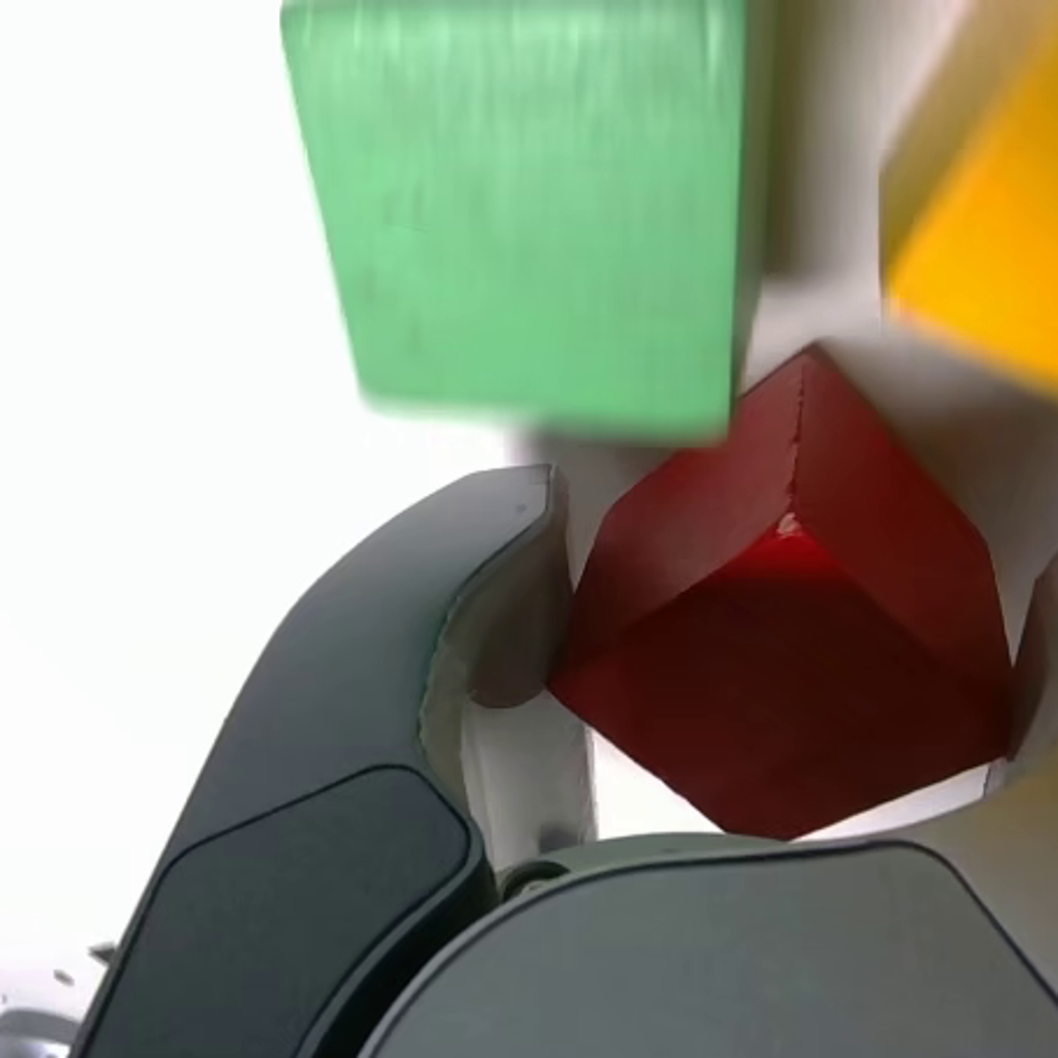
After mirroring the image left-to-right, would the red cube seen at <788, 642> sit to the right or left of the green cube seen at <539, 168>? left
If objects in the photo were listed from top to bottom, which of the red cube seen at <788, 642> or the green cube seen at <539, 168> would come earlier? the green cube
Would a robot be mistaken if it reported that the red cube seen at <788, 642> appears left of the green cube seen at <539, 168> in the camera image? yes
